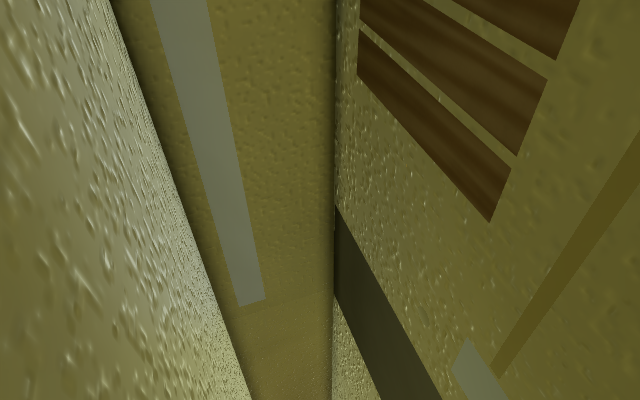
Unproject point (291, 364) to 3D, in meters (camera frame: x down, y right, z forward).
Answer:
(0.470, -0.082, 1.167)

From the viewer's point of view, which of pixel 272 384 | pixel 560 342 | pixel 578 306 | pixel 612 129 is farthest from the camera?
pixel 272 384

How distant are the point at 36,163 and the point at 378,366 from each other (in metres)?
0.73

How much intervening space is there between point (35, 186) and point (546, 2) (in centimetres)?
26.6

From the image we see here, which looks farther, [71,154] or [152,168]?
[152,168]

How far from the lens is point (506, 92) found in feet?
0.91

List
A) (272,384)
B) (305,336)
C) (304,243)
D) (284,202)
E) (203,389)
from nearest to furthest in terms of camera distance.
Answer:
1. (203,389)
2. (284,202)
3. (304,243)
4. (305,336)
5. (272,384)

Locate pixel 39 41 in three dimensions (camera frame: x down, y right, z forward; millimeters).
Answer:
(-71, -126, 183)

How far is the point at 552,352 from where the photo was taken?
0.980 ft

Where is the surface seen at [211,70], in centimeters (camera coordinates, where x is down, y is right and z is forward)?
(-16.6, -13.9, 52.2)

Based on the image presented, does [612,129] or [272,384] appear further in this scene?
[272,384]

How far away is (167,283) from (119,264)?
13.2 cm

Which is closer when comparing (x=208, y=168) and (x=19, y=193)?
(x=19, y=193)

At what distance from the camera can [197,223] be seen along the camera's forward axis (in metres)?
0.69

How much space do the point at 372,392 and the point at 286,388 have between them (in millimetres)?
497

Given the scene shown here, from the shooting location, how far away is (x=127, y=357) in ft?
0.62

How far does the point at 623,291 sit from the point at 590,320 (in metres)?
0.04

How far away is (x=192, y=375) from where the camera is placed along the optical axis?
0.34 meters

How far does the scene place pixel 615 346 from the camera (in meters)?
0.24

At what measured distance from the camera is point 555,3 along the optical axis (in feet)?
0.74

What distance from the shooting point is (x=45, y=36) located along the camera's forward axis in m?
0.19

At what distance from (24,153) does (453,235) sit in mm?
343

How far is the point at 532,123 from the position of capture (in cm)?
26.3
